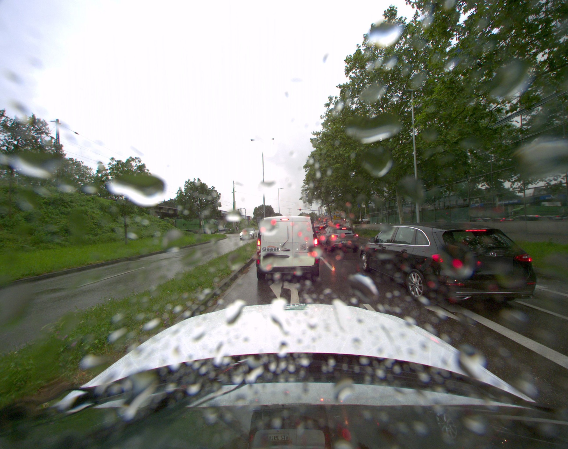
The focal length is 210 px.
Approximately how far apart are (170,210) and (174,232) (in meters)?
22.8

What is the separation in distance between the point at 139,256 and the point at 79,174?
247 feet

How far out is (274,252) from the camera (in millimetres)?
5585

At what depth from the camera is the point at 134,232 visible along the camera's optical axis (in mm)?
24316

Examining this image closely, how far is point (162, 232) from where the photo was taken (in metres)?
28.4

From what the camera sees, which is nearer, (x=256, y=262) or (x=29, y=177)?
(x=256, y=262)

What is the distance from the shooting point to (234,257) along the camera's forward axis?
791cm

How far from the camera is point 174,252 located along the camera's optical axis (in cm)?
1816

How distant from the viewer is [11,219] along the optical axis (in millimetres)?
15616

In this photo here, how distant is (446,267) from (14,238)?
73.6ft

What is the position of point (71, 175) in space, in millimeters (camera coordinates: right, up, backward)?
(-60786, 13127, -59574)

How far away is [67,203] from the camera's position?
70.1 ft

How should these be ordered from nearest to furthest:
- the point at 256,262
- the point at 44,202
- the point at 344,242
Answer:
the point at 256,262 < the point at 344,242 < the point at 44,202

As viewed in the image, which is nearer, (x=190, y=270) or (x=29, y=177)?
(x=190, y=270)

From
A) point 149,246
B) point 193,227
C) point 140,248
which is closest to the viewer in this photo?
point 140,248

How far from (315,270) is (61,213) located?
26794mm

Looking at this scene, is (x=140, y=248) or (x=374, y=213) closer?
(x=140, y=248)

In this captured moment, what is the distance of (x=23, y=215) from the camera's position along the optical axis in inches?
657

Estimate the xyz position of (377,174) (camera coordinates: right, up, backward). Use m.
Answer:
(7.48, 4.03, -17.72)

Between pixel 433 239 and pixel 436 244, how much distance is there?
14cm

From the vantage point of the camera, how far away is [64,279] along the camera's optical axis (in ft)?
31.0

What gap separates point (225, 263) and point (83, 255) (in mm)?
10922

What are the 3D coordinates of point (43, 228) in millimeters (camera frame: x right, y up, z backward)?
(-17954, -391, -15607)
